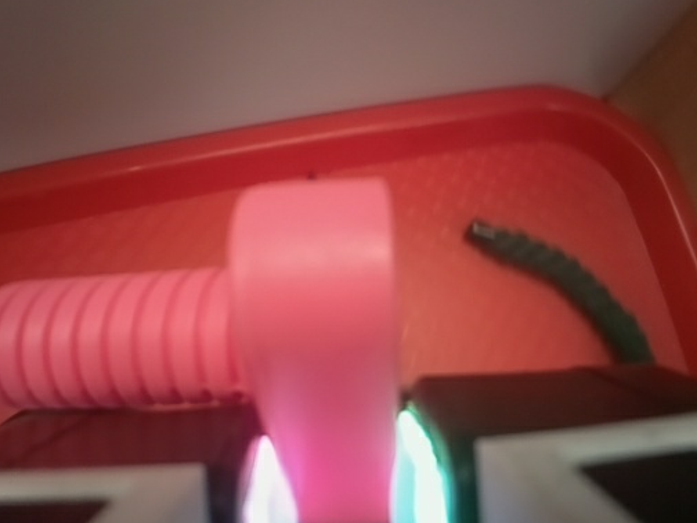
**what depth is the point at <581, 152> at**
about 20.5 centimetres

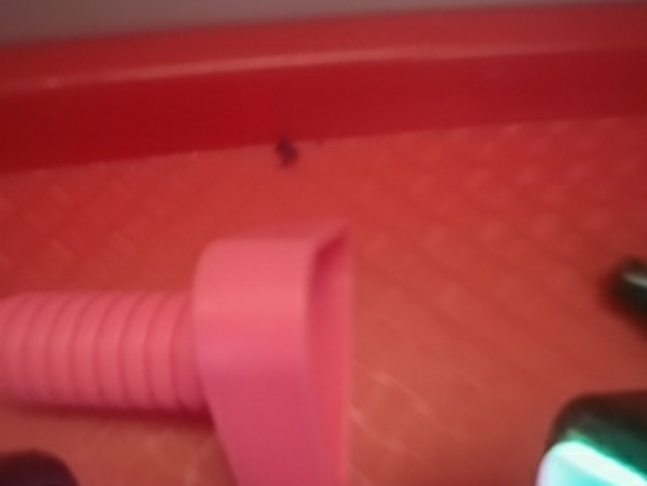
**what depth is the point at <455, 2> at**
about 12.4 centimetres

